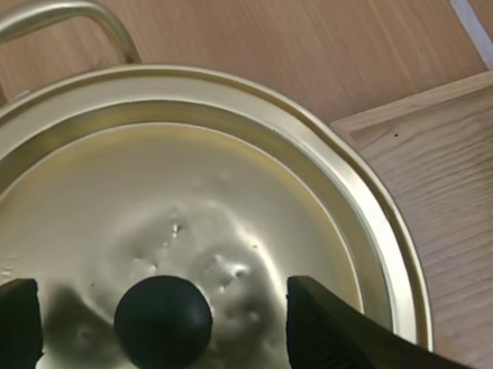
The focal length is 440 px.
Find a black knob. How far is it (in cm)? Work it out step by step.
Pixel: (162, 324)
Edge pixels: (142, 281), (186, 368)
Span in the image = sqrt((186 - 142)^2 + (368 - 281)^2) = 97 px
Physical span ≈ 2.5 cm
Distance = focal length * physical span / span in the image = 440 * 2.5 / 97 = 11.3 cm
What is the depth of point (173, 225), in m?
0.137
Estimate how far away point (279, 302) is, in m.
0.136
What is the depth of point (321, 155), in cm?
15.0
